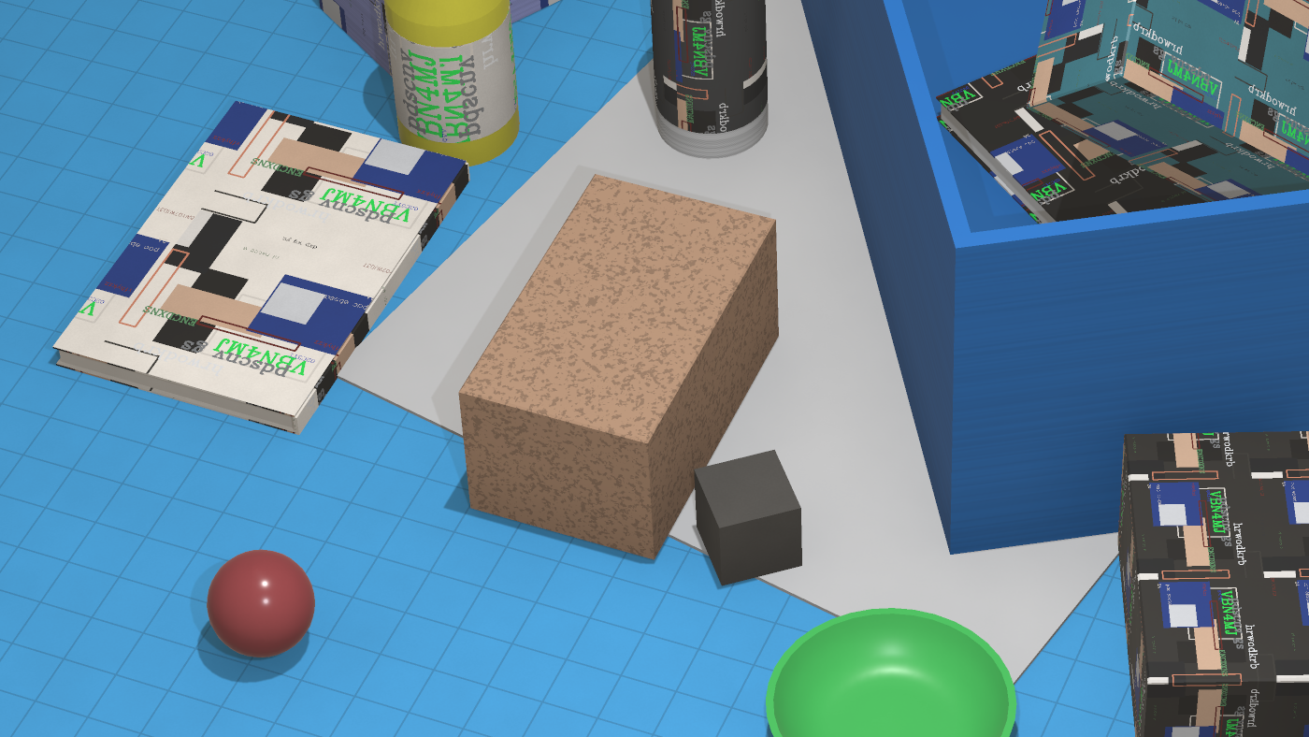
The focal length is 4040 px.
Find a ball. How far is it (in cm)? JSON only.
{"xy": [261, 603], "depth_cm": 158.2}
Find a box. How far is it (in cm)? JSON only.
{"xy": [621, 365], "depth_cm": 162.0}
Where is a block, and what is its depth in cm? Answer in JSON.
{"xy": [748, 517], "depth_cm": 160.6}
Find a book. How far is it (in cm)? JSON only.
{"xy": [264, 267], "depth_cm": 175.7}
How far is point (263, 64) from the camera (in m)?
1.871
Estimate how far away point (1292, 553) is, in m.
1.541
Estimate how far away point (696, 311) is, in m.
1.640
